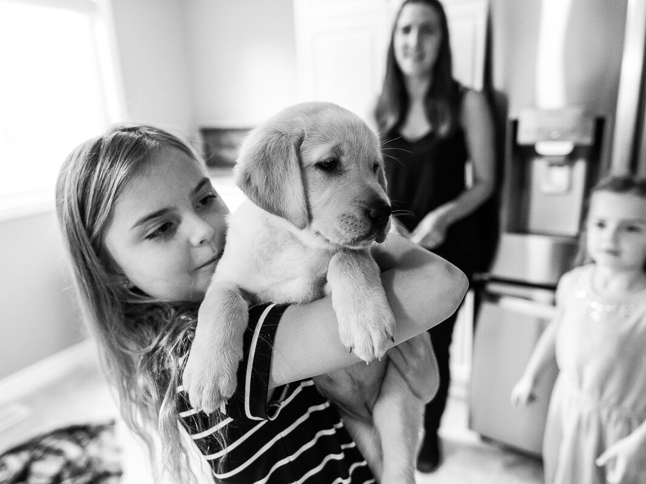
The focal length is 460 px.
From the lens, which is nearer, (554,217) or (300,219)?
(300,219)

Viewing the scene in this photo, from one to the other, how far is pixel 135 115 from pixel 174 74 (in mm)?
608

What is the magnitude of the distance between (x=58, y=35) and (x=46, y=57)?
0.18 m

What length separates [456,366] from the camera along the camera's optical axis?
2.32 meters

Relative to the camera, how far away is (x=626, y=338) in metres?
1.44

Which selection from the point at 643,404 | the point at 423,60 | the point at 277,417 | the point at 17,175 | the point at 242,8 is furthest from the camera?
the point at 242,8

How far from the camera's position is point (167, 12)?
3920mm

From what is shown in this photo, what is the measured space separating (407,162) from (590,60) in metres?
0.71

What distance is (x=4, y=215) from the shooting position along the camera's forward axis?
280 centimetres

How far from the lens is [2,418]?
263 cm

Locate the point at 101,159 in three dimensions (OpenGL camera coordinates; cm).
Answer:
(-40, 15, -84)

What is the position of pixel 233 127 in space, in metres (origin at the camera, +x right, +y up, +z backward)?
(-0.80, 1.02, -4.08)

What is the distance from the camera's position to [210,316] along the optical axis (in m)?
0.74

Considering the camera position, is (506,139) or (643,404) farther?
(506,139)

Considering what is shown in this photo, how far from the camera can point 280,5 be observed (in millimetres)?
3525

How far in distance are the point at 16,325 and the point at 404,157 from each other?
8.71ft

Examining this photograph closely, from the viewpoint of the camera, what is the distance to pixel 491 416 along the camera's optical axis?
6.83 feet

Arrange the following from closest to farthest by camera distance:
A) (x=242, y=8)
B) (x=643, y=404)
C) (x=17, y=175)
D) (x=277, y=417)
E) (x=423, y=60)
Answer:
1. (x=277, y=417)
2. (x=643, y=404)
3. (x=423, y=60)
4. (x=17, y=175)
5. (x=242, y=8)

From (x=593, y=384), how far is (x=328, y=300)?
1.21 meters

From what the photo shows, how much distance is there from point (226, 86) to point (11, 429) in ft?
9.68

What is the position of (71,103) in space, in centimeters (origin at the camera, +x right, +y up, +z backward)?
(-187, 103, -342)

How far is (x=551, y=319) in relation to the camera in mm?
1814

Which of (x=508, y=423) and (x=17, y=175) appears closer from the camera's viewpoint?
(x=508, y=423)
